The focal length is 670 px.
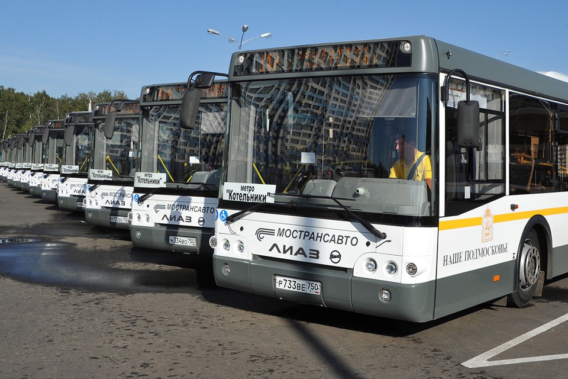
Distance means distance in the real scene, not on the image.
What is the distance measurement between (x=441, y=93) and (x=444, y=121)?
0.25 metres

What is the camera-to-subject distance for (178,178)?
1049 cm

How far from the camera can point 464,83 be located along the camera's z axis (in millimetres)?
6281

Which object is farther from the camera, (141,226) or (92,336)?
(141,226)

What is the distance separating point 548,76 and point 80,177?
12.0 metres

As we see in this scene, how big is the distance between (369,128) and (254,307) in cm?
283

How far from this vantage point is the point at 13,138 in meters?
33.9

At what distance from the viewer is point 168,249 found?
1028cm

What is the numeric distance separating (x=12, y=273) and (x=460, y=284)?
675 centimetres

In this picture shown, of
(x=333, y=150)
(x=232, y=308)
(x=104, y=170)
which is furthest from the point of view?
(x=104, y=170)

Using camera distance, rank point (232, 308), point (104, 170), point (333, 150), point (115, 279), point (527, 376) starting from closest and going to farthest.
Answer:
point (527, 376) < point (333, 150) < point (232, 308) < point (115, 279) < point (104, 170)

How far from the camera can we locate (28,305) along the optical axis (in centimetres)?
771

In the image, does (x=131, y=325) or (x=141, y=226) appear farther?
(x=141, y=226)

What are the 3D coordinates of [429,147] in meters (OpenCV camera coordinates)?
(1.26, -0.37, 5.82)

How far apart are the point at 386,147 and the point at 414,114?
1.26ft

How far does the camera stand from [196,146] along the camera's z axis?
10.5 metres

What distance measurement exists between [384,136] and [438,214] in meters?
0.84

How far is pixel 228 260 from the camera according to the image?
6945 mm

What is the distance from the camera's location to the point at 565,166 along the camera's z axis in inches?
341

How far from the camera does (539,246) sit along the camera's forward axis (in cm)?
812

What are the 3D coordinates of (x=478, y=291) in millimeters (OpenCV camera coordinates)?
(1925, 1005, 6652)

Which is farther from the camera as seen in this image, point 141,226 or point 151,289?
point 141,226

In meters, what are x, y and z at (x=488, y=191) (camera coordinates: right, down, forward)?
(2.08, 0.02, 6.84)
